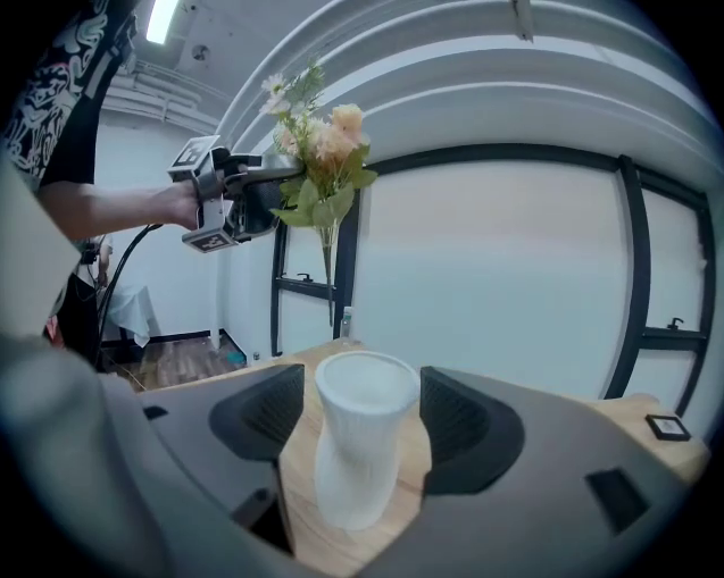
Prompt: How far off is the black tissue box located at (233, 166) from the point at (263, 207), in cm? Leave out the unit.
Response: Black tissue box not visible

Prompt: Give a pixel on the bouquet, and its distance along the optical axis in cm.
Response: (322, 147), 16.5 centimeters

